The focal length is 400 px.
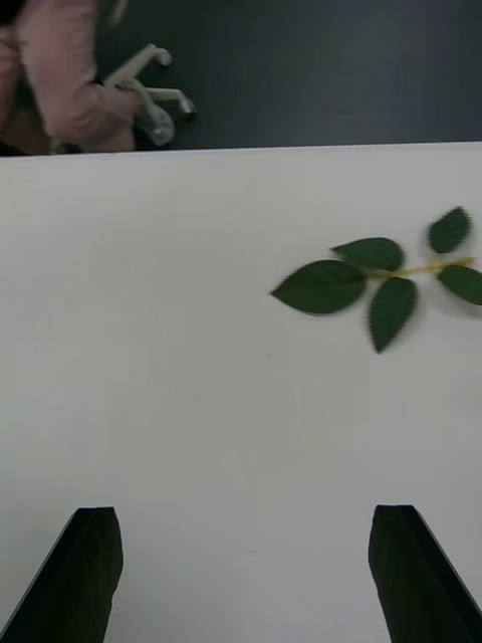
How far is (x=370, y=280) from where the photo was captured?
0.985ft

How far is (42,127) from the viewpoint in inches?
53.85

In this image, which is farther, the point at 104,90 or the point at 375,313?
the point at 104,90

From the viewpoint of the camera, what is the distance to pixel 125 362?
35.7cm

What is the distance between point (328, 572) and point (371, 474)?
0.213 ft

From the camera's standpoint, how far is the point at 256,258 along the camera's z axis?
35.0 cm

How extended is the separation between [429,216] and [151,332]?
25.2 cm

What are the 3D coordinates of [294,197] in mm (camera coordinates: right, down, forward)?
(54, -115, 361)

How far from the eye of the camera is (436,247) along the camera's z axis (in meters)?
0.291

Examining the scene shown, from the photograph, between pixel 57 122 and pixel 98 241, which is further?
pixel 57 122

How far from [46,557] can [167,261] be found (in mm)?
269

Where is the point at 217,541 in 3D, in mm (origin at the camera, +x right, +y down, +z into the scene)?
(-13, 152, 273)

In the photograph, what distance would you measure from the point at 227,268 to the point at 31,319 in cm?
22.5

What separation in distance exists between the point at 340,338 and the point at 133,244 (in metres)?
0.236

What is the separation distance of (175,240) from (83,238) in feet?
0.397

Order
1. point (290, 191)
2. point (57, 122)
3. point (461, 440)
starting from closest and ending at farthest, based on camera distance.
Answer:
1. point (461, 440)
2. point (290, 191)
3. point (57, 122)

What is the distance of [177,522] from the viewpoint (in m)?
0.287

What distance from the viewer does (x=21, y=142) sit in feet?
4.358

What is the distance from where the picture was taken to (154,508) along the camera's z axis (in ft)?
0.974

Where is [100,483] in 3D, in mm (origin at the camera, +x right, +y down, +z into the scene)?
(-110, 131, 320)

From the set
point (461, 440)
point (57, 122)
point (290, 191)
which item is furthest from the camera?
point (57, 122)

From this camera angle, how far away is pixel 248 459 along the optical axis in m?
0.287
